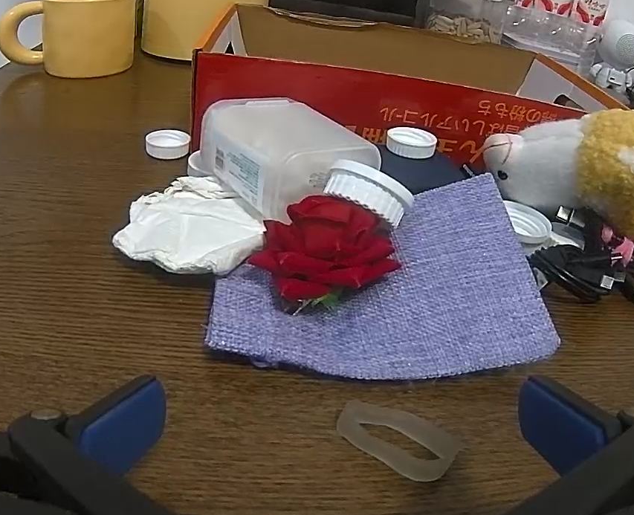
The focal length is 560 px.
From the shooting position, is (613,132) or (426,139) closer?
(613,132)

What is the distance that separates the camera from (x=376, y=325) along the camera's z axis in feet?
0.72

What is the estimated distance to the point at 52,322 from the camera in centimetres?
20.6

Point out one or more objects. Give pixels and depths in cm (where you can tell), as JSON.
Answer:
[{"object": "clear plastic jar", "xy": [288, 153]}, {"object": "open red cardboard box", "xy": [347, 86], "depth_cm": 32.2}, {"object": "translucent rubber band", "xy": [397, 441]}, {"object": "purple cloth", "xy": [384, 298], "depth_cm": 22.5}]

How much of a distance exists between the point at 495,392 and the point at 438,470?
0.05 meters

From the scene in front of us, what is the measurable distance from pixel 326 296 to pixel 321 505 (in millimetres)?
84

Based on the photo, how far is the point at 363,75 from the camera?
31.8 centimetres

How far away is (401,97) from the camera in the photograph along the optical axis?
327 mm

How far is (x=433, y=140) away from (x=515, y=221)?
6.8cm

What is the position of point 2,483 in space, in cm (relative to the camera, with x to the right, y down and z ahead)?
(-5.7, 4.1, 8.3)

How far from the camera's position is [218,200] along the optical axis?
0.27 metres

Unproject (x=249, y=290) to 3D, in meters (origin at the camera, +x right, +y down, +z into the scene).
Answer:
(-0.028, 0.013, 0.226)

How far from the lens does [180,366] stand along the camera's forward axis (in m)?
0.20

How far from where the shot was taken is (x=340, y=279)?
21.2cm

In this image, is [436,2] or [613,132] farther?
[436,2]

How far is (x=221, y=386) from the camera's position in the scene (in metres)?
0.19

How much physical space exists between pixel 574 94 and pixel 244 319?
400 millimetres

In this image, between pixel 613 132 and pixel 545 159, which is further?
pixel 545 159
